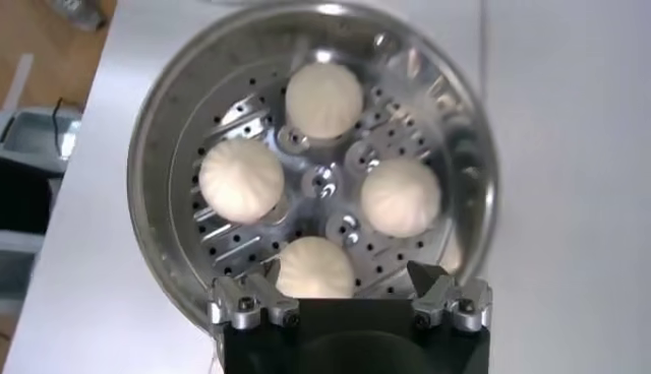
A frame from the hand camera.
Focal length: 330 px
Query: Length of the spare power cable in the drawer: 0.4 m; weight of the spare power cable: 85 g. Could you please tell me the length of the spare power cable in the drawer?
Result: The spare power cable in the drawer is 0.4 m long.
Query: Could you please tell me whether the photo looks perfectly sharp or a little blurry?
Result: The photo looks a little blurry.
Query: How far back from the lens is the surface at <627, 157>? In cm, please.
Result: ~51.8 cm
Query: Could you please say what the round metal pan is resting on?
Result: A pale, flat surface
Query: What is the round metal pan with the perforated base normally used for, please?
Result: Steaming food
Query: Quick one: the surface at <303, 80> or the surface at <599, 111>, which is farther out from the camera?
Result: the surface at <599, 111>
Query: the surface at <326, 101> vs the steamer seen at <153, 132>, which is further away
Result: the surface at <326, 101>
